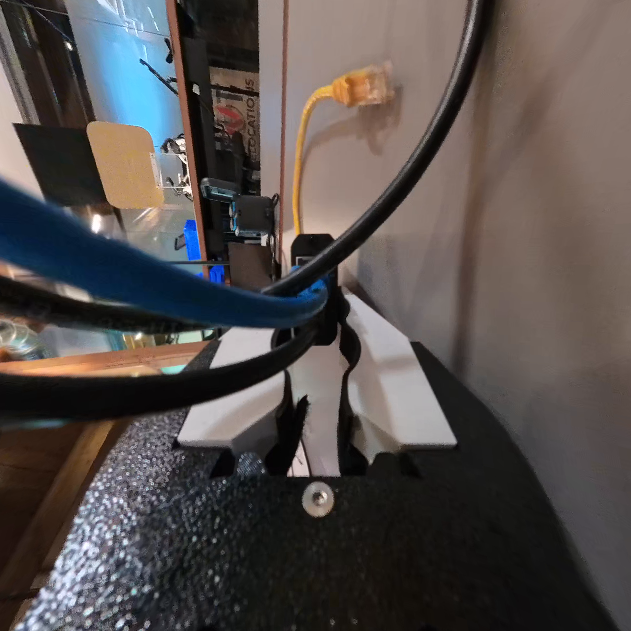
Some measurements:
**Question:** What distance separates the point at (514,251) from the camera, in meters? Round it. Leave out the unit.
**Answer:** 0.07

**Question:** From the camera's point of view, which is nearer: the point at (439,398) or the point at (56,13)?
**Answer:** point at (439,398)

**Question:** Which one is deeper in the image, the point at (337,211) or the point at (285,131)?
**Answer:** point at (285,131)

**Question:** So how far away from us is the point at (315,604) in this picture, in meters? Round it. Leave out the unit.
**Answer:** 0.04

